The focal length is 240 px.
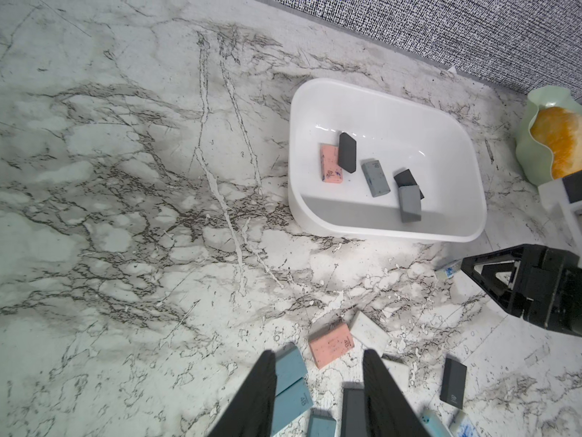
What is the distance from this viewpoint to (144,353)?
0.215 m

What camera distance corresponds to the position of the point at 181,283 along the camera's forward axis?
234mm

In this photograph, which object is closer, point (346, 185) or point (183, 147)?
point (183, 147)

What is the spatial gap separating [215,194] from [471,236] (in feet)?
0.921

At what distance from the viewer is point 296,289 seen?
0.255 m

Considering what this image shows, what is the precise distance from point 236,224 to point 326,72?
0.242 metres

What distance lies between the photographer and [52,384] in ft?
0.650

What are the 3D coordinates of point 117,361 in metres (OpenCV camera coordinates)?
(-0.138, 0.108, 0.210)

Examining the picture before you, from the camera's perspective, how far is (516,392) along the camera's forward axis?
0.282m

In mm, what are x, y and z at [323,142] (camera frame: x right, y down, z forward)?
(43, -89, 309)

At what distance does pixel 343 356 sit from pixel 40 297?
26.3cm

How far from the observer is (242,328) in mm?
234

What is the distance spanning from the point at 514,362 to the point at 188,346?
0.398 metres

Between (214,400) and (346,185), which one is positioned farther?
(346,185)

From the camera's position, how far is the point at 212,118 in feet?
0.939

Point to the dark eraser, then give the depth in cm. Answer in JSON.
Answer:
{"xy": [353, 411], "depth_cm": 22.9}

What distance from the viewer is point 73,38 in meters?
0.273
